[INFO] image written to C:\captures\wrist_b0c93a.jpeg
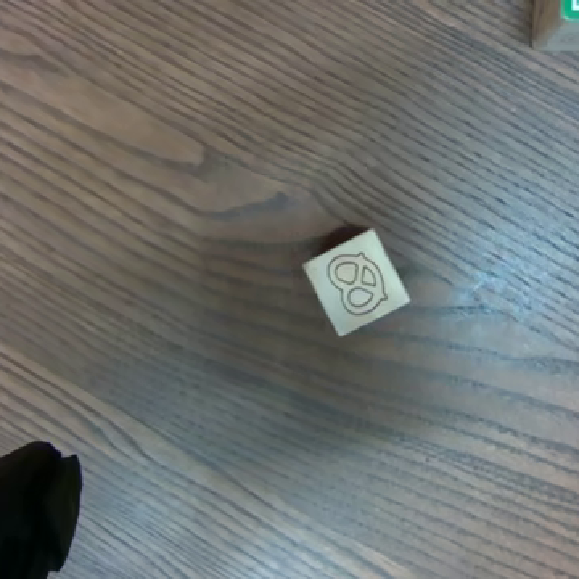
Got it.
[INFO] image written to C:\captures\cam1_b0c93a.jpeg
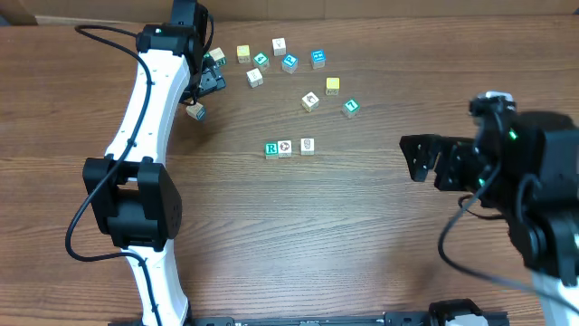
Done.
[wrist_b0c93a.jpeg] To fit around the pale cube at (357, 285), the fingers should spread 0.029 m.
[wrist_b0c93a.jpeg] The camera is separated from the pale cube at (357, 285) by 0.189 m.
